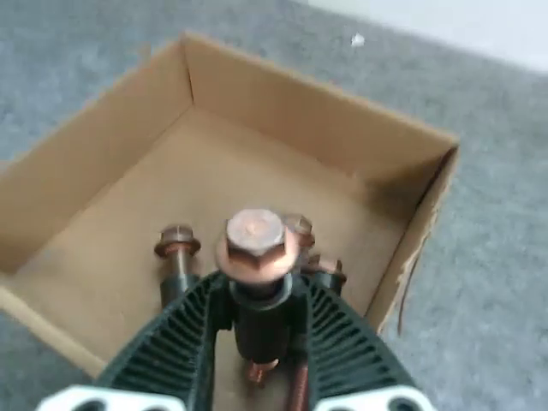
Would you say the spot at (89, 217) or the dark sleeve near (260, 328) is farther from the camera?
spot at (89, 217)
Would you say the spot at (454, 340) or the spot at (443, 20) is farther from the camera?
spot at (443, 20)
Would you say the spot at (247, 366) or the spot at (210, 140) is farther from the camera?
spot at (210, 140)
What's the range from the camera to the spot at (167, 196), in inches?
8.0
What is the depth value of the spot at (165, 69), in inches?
8.0
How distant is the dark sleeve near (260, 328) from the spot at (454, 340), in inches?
4.1
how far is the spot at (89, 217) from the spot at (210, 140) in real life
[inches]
3.0
